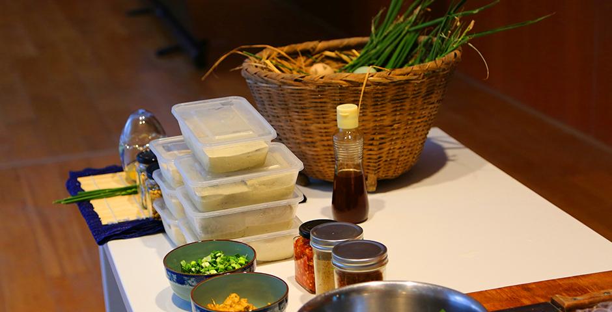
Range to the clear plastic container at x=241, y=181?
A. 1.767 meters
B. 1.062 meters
A.
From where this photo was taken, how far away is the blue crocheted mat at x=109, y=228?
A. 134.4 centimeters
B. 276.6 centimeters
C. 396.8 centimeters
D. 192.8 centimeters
D.
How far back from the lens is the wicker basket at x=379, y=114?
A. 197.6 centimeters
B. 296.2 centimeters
A.
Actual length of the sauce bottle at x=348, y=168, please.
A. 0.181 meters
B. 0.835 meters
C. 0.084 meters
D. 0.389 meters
A.
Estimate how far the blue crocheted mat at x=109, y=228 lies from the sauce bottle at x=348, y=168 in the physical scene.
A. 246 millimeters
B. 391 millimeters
B.
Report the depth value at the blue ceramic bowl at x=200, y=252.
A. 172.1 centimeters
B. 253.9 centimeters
A.
